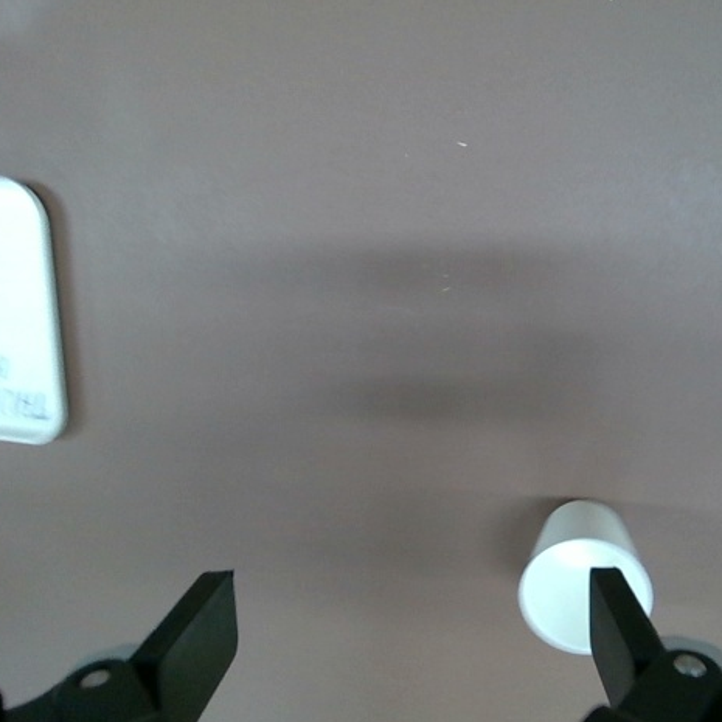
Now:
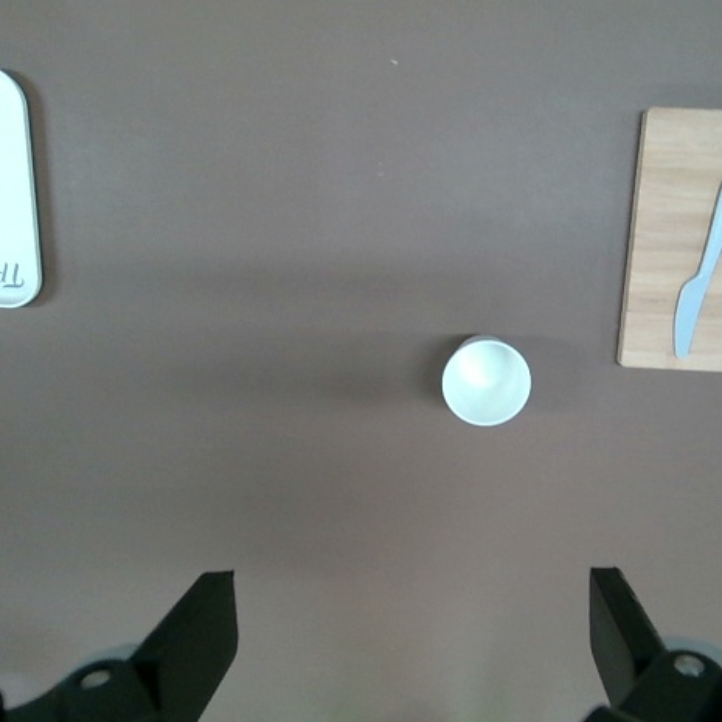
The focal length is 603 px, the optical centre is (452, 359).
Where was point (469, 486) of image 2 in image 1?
[565, 692]
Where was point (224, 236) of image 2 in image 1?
[258, 367]
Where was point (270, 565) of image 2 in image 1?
out of view
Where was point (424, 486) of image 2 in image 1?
[505, 685]
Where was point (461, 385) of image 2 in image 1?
[550, 594]
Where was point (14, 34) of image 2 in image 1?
[36, 143]
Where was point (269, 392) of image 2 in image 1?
[313, 553]
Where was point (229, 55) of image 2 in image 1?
[258, 149]
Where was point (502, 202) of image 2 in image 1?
[611, 326]
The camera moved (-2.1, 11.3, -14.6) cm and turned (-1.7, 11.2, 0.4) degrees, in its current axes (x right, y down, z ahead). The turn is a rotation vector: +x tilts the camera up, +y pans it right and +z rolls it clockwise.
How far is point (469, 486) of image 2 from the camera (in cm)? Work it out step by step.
Match in image 1: (565, 692)
Lens distortion: small
Corrected for the turn = (565, 692) rotated by (1.7, -11.2, -0.4) degrees = (447, 663)
Shift in y = 663 − 486 = 177 px
Pixels from centre = 663 − 359 = 304 px
Depth = (focal length × move down − pixels from centre × move ahead) / shift = (603 × 11.3 − 304 × (-14.6)) / 177 = (6813.9 − (-4438.4)) / 177 = 11252.3 / 177 = 63.6 cm
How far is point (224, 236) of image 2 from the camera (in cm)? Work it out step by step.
Match in image 1: (258, 367)
Lens distortion: small
Corrected for the turn = (258, 367) rotated by (1.7, -11.2, -0.4) degrees = (117, 351)
Shift in y = 351 − 236 = 115 px
Pixels from centre = 351 − 359 = -8 px
Depth = (focal length × move down − pixels from centre × move ahead) / shift = (603 × 11.3 − (-8) × (-14.6)) / 115 = (6813.9 − 116.8) / 115 = 6697.1 / 115 = 58.2 cm
